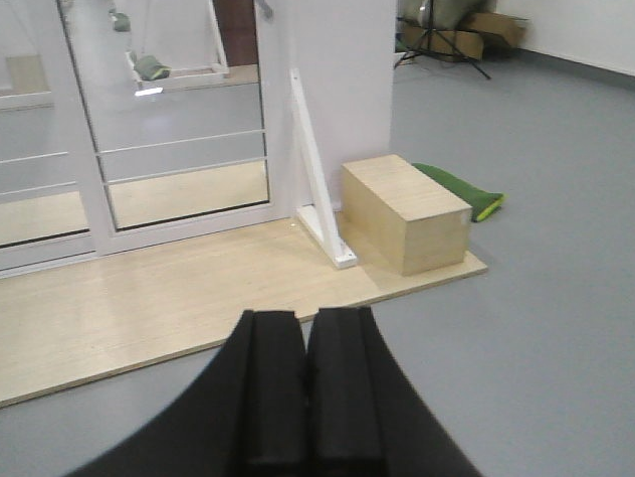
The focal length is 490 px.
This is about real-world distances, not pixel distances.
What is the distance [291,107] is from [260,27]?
0.281 m

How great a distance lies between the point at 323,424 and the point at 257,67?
5.528 feet

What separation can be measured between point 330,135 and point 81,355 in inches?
43.29

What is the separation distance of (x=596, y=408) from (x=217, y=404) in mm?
1353

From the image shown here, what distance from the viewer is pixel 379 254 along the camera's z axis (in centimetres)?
173.4

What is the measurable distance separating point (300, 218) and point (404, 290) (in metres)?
0.550

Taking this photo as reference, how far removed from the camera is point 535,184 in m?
2.226

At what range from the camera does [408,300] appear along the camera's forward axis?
1556 millimetres

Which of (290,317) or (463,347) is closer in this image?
(290,317)

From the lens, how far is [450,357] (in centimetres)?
135.4

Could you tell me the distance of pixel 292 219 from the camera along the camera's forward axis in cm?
194.9

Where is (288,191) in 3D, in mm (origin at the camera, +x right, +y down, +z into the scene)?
(-110, -180, 1911)

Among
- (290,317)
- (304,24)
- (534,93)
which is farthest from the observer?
(534,93)

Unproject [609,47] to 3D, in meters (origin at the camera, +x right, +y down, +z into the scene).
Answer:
(1.995, -1.306, 3.434)

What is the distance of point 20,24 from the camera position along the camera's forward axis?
135.6 centimetres

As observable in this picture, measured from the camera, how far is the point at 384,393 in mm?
108

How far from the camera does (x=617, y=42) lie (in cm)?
337.3

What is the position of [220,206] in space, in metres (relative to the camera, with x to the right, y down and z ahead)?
(-0.364, -0.119, 1.859)

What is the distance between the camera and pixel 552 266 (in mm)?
1705

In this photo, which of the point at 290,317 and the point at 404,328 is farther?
the point at 404,328

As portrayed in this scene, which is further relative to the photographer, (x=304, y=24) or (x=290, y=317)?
(x=304, y=24)

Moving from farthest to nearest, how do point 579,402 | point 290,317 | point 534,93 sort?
1. point 534,93
2. point 579,402
3. point 290,317

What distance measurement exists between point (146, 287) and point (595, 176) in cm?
197.7
